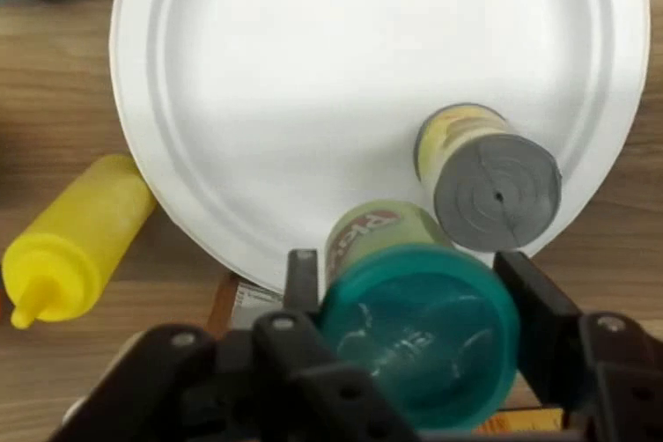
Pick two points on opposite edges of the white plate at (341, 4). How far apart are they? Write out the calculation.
Real size ≈ 21.8 cm
Edge pixels: (114, 85), (643, 85)
Apparent size = 643 - 114 = 529 px
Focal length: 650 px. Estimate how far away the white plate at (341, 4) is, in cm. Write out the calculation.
Distance from the camera = focal length · real size / apparent size = 650 · 21.8 / 529 = 26.8 cm
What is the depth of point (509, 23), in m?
0.27
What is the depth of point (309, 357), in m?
0.11
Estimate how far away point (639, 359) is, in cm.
11.2
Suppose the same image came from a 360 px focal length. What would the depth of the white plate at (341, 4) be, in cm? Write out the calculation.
Distance from the camera = focal length · real size / apparent size = 360 · 21.8 / 529 = 14.8 cm
